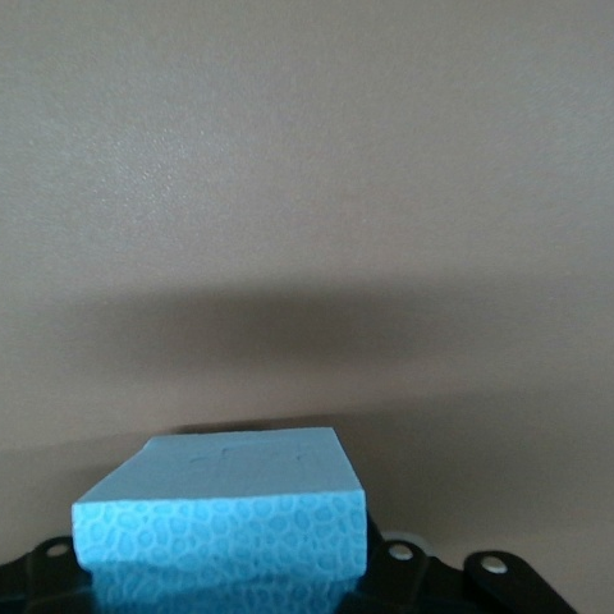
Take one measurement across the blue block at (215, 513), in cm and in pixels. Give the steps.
True span ≈ 6.0 cm
Endpoints: (72, 527), (364, 500)
Span in pixels = sqrt((364 - 72)^2 + (527 - 500)^2) = 293 px
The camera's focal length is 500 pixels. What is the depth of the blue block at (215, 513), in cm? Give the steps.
Depth = focal length * true span / span in pixels = 500 * 6.0 / 293 = 10.2 cm
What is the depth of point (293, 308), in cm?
17.3
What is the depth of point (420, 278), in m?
0.176
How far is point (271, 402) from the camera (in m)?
0.177
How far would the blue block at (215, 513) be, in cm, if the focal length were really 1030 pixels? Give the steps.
Depth = focal length * true span / span in pixels = 1030 * 6.0 / 293 = 21.1 cm
